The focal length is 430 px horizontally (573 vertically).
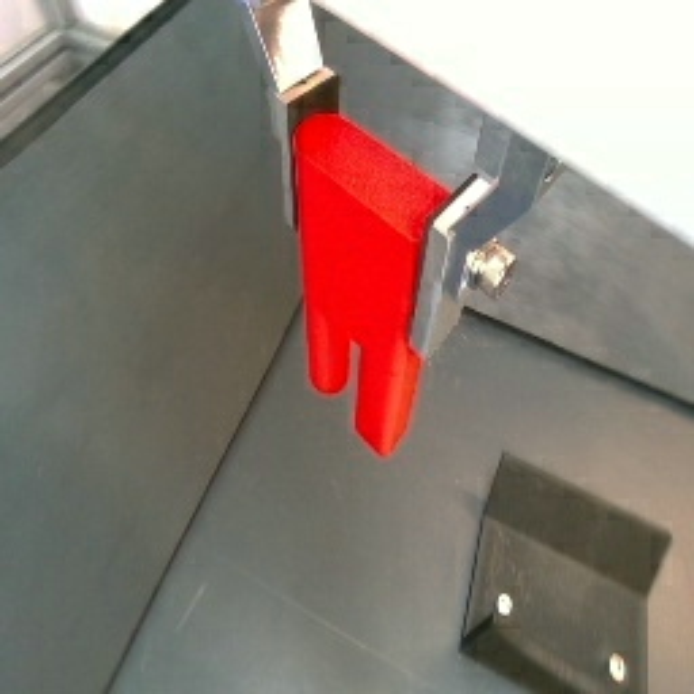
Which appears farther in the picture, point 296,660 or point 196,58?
point 196,58

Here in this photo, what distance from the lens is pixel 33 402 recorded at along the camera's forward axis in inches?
10.26

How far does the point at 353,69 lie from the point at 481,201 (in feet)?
1.240

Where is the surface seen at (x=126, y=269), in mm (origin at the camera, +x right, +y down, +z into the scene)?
(-155, -44, 307)

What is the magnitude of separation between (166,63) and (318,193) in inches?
11.21

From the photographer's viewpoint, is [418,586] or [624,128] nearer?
[624,128]

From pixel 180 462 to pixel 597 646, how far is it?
314 millimetres

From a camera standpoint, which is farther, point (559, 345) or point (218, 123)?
point (559, 345)

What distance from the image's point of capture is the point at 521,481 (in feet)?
1.044

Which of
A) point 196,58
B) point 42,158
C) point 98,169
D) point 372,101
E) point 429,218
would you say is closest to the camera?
point 429,218

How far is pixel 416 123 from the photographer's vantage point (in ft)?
1.367

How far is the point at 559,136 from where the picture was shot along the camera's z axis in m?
0.070

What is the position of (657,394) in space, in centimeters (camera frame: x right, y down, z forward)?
(29.5, 3.1, 39.0)

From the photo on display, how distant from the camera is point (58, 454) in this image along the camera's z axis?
0.267 meters

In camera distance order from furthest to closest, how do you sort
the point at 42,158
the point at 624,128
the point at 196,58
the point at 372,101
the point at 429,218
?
the point at 372,101 → the point at 196,58 → the point at 42,158 → the point at 429,218 → the point at 624,128

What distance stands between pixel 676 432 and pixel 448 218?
1.278 ft

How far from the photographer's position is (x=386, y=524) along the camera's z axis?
334 millimetres

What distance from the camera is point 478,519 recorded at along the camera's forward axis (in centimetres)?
33.7

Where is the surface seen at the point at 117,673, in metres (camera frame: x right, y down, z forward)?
(-0.149, 0.164, 0.284)

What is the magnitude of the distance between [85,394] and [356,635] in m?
0.223

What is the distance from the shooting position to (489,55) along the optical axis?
7.4cm

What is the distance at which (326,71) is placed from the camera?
5.50 inches

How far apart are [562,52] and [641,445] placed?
0.390 meters
